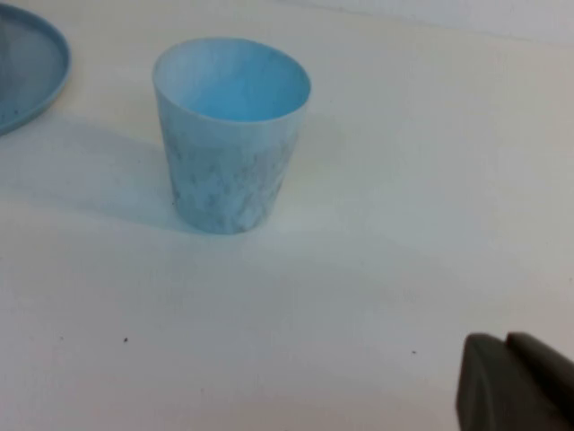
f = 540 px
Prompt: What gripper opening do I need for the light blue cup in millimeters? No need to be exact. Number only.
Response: 66

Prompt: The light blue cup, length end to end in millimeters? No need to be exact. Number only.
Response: 99

